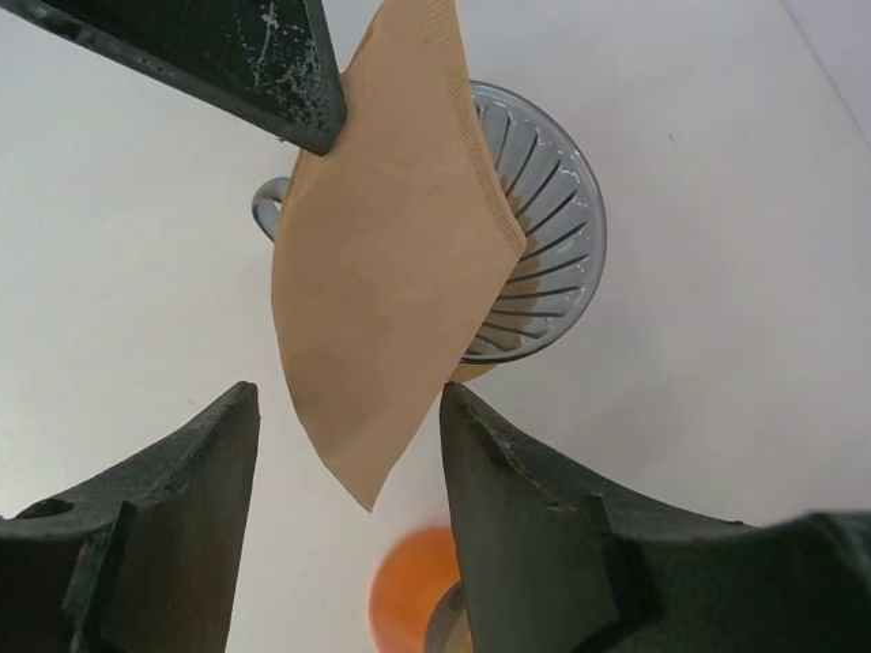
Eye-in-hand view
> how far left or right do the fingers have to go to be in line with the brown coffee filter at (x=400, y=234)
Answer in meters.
Something like 0.014m right.
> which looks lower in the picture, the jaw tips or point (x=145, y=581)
In the picture, point (x=145, y=581) appears lower than the jaw tips.
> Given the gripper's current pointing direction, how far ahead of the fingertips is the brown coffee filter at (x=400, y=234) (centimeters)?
Something like 4.4cm.
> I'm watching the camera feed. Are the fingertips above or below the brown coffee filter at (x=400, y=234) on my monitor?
In the shot, the fingertips are below the brown coffee filter at (x=400, y=234).
